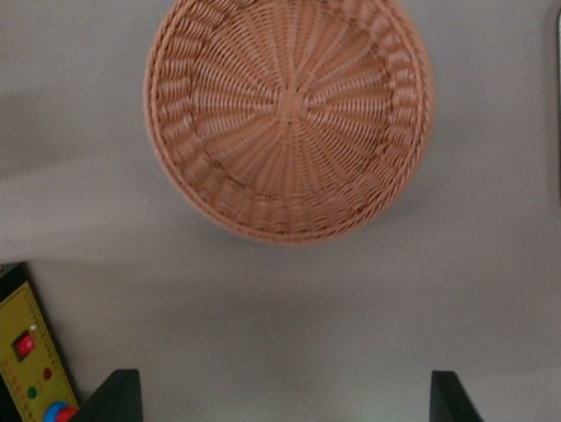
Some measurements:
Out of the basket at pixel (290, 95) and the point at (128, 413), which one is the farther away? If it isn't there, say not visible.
The basket at pixel (290, 95)

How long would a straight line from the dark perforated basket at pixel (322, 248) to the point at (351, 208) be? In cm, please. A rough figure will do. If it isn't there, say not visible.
not visible

